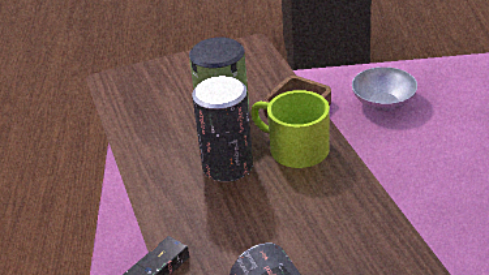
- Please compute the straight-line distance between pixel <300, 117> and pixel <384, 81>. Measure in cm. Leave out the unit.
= 16
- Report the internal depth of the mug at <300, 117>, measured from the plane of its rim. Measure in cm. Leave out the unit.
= 6
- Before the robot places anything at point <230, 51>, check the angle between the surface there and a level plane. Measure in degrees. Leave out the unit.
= 1
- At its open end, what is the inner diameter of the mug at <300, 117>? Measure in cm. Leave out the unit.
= 7
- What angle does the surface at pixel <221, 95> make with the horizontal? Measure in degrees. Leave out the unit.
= 0
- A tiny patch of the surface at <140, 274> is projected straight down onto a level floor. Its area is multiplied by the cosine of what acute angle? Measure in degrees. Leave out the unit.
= 0
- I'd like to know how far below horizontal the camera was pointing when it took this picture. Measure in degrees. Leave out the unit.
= 38
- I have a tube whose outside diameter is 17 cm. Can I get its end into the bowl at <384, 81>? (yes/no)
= no
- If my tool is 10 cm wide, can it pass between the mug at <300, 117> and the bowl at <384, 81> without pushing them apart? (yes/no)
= no
